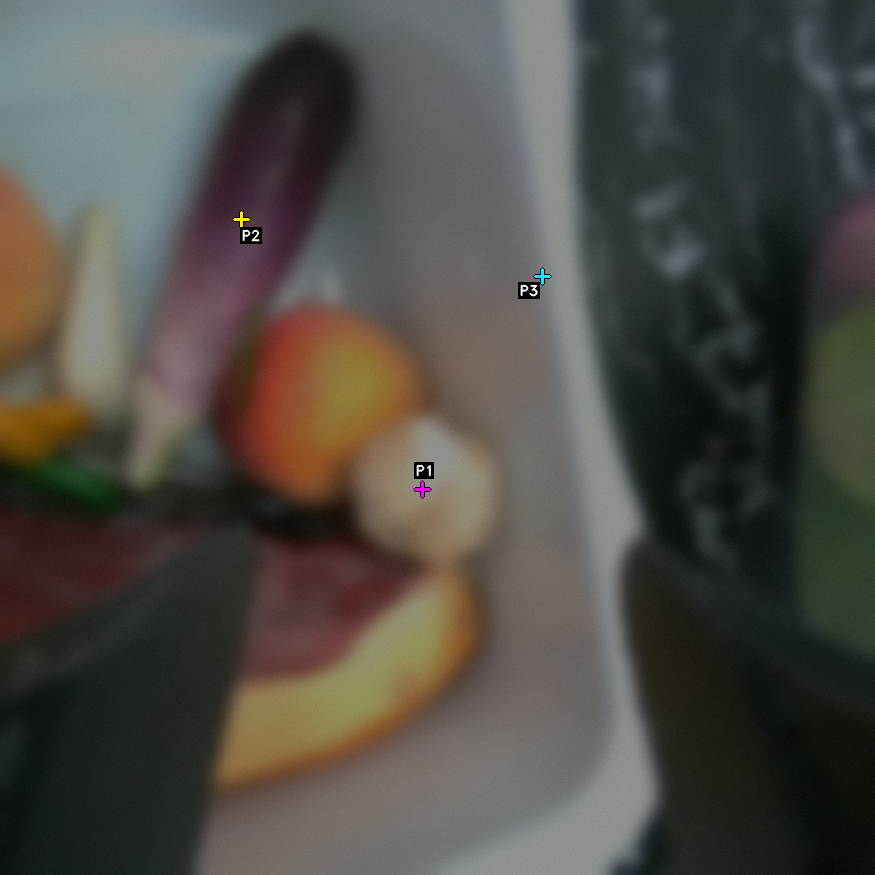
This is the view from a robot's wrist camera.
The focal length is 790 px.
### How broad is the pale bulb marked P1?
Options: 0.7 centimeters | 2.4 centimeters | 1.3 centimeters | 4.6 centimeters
4.6 centimeters

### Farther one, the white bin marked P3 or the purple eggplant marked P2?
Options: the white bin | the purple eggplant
the purple eggplant

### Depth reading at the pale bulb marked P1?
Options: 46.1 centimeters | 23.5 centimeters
23.5 centimeters

